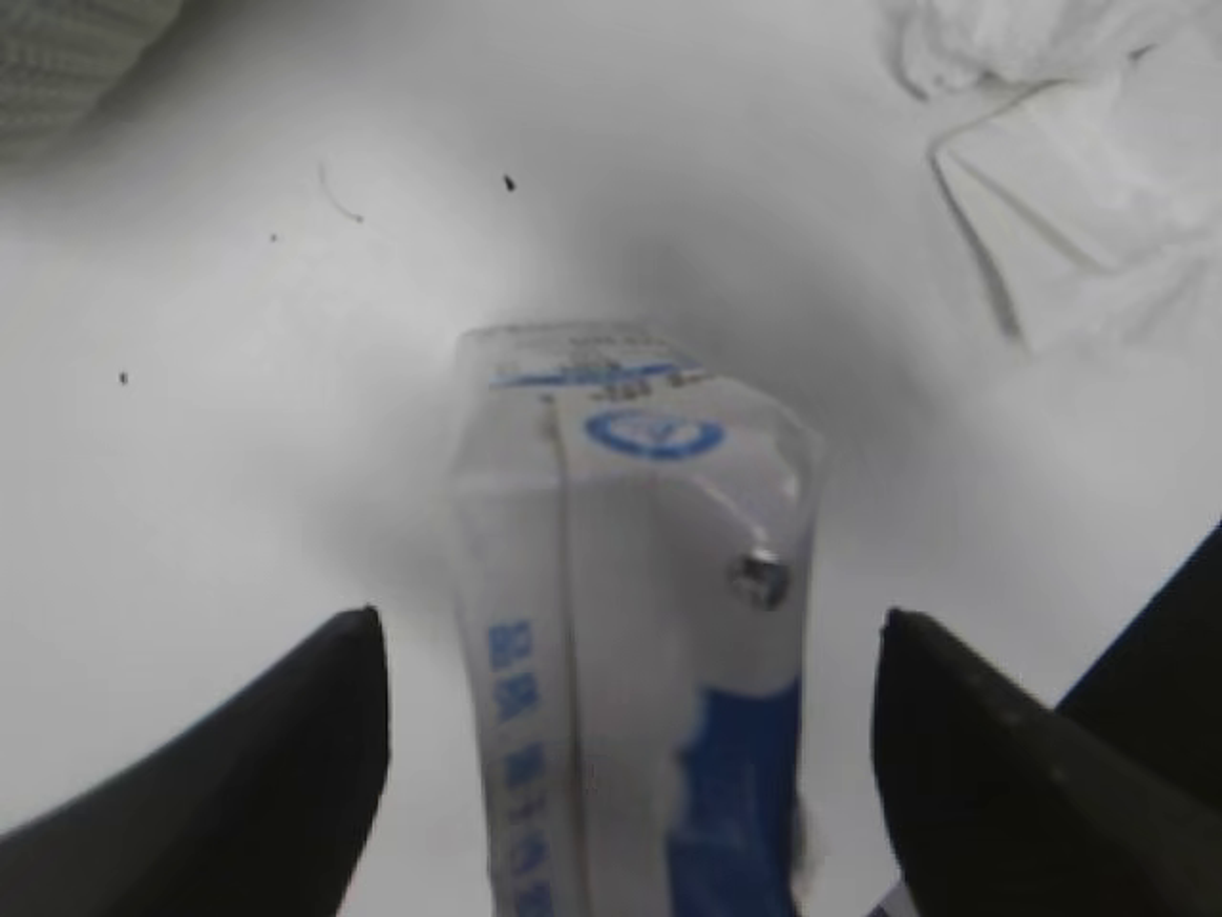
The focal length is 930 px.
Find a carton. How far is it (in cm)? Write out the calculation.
Pixel: (642, 574)
Edges: (459, 618), (806, 618)
Apparent span = 806 − 459 = 347 px
Real span ≈ 3.3 cm
Depth = focal length × real span ÷ apparent span = 930 × 3.3 ÷ 347 = 8.8 cm
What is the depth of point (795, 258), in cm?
19.3
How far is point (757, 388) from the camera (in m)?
0.196
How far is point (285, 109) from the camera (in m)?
0.176
